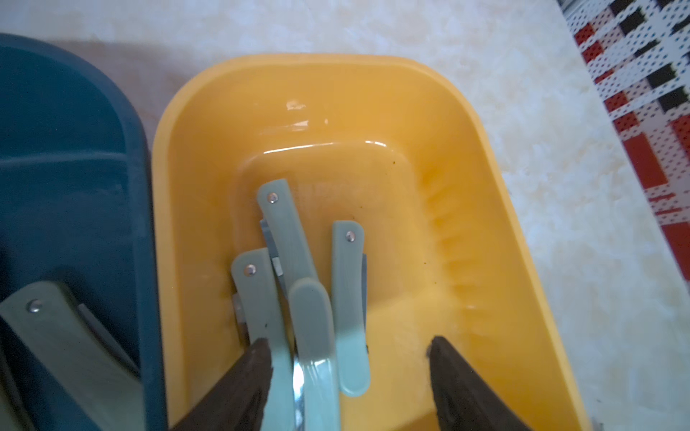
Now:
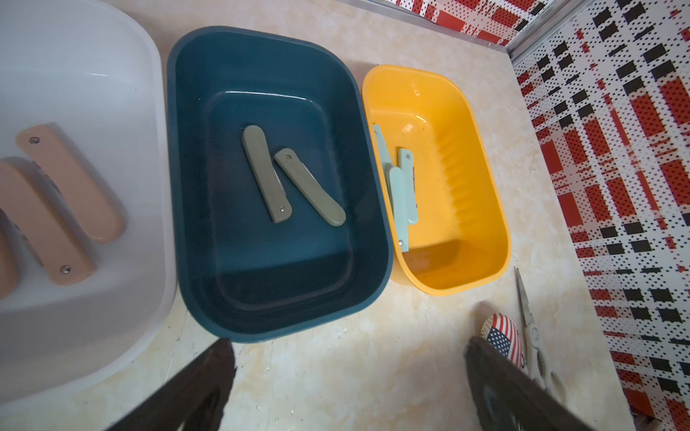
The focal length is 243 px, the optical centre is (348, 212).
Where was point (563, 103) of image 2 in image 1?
[666, 69]
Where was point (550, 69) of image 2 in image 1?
[636, 13]
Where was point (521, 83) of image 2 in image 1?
[580, 44]
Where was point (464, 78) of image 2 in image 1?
[476, 52]
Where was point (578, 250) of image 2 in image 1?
out of view
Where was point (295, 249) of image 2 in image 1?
out of view
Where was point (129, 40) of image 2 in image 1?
out of view
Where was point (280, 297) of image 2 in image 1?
out of view
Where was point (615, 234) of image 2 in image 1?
out of view
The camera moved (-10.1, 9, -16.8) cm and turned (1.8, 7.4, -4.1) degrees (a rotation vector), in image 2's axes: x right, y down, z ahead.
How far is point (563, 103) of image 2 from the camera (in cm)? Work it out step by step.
Same point in image 1: (666, 69)
Lens distortion: small, but non-square pixels can throw off triangulation
Depth ≈ 51.8 cm
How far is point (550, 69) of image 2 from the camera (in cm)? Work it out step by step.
Same point in image 1: (636, 13)
Lens distortion: small, but non-square pixels can throw off triangulation
Depth ≈ 53.4 cm
